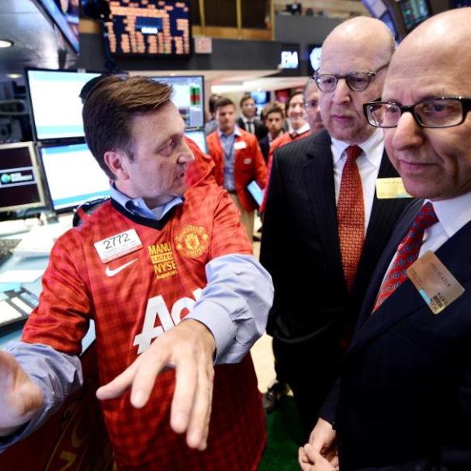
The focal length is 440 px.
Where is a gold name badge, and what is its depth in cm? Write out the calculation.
Location: (434, 282)
Edges: (418, 259), (449, 304)
Apparent size = √((449 - 418)² + (304 - 259)²) = 55 px
Physical size ≈ 7.3 cm
Distance from the camera = focal length · physical size / apparent size = 440 · 7.3 / 55 = 58.4 cm
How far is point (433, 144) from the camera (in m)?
0.577
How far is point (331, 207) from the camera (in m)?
0.959
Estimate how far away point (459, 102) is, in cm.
54.6
